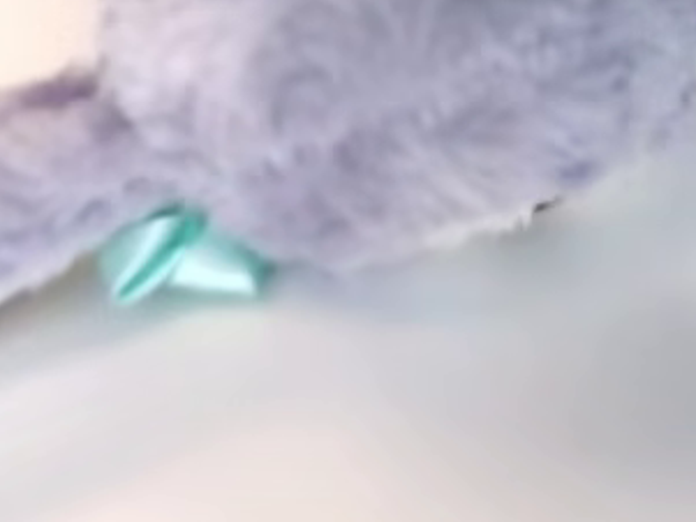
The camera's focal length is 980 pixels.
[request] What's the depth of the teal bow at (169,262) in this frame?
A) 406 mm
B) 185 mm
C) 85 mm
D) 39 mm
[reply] B) 185 mm
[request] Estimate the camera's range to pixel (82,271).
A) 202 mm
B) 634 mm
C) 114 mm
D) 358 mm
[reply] A) 202 mm
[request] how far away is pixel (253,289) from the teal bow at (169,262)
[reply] 17 mm
